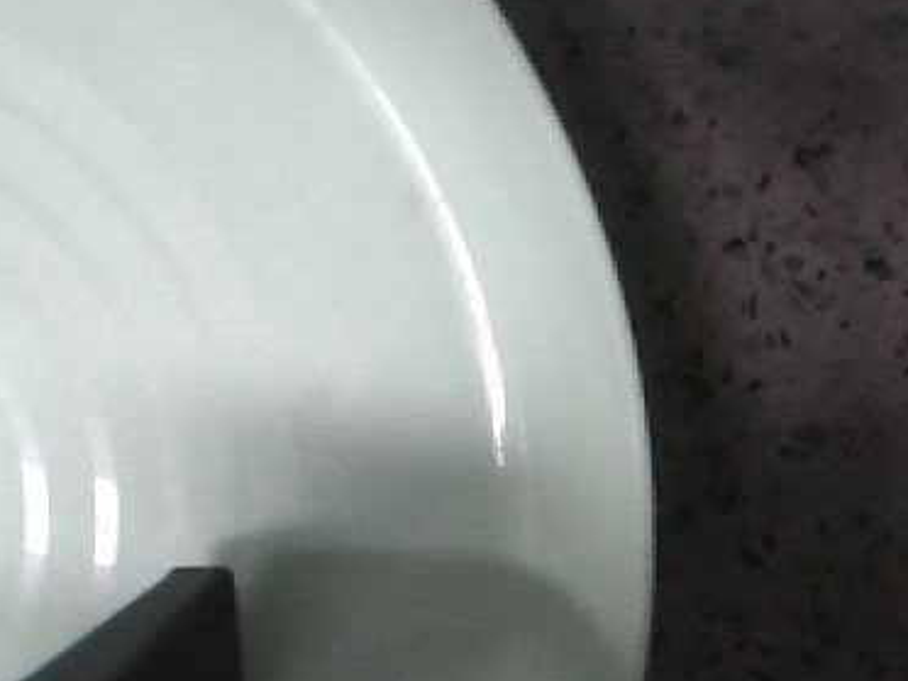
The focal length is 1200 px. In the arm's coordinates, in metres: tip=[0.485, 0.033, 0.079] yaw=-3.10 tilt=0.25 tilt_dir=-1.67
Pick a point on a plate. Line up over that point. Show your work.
Plate: pixel (218, 264)
Spot straight below the gripper: (605, 640)
Gap right in the image ≈ -0.040 m
Gap up in the image ≈ 0.038 m
Image right, in the arm's axes = (cos(yaw), sin(yaw)) = (cos(-3.10), sin(-3.10)) = (-0.999, -0.042)
Image up, in the arm's axes = (-sin(yaw), cos(yaw)) = (0.042, -0.999)
Move = gap right · image right + gap up · image up = -0.040 · (-0.999, -0.042) + 0.038 · (0.042, -0.999) = (0.042, -0.036) m
Target = tip + move = (0.485, 0.033) + (0.042, -0.036) = (0.527, -0.003) m
Distance to move = √(0.042² + (-0.036)²) = 0.055 m
Lined up already (within 0.02 m)? 0.055 ≥ 0.02, so no
